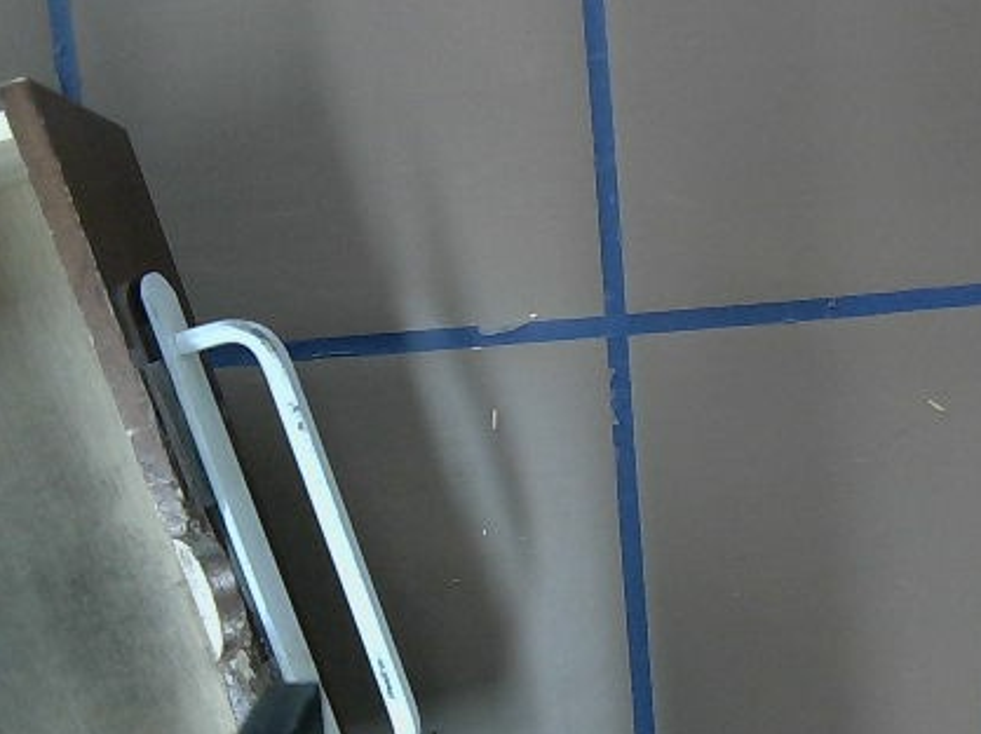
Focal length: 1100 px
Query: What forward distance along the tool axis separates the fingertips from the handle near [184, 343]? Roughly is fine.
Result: 8 in
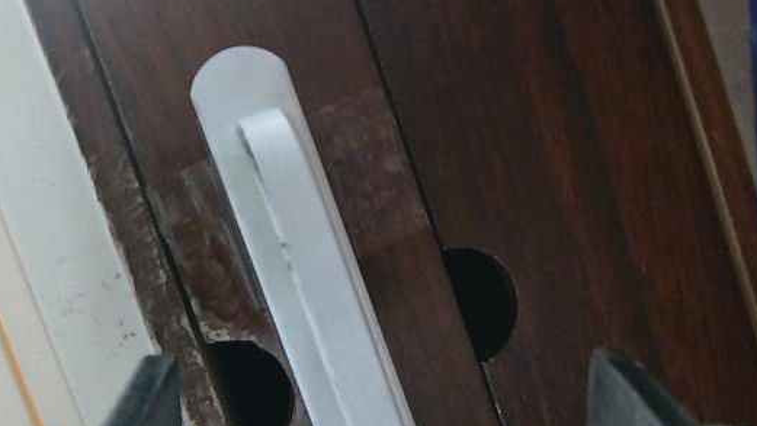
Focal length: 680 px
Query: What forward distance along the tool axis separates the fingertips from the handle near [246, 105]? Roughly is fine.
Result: 2 in
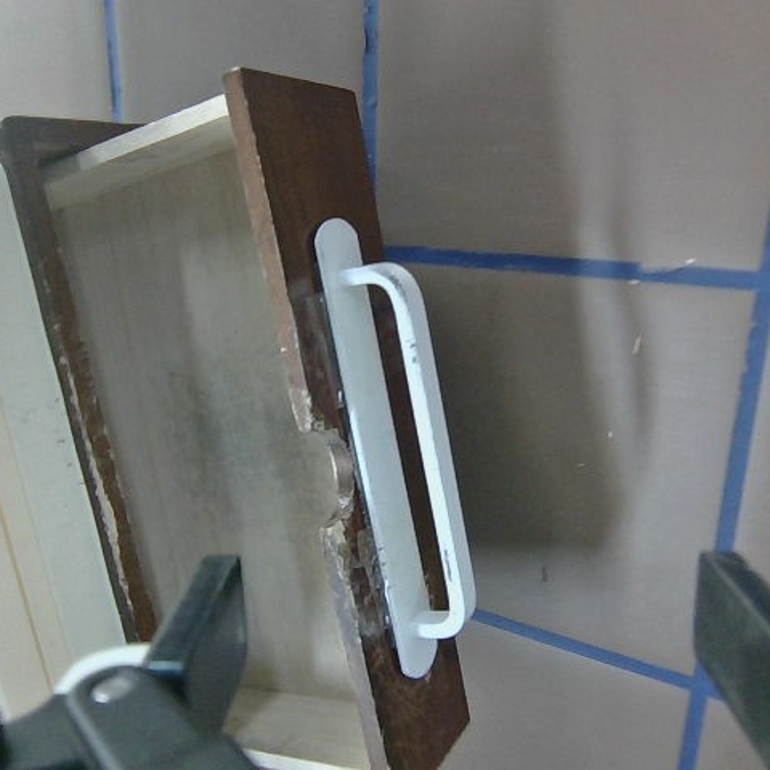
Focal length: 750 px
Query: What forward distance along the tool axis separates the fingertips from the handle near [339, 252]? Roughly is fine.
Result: 6 in
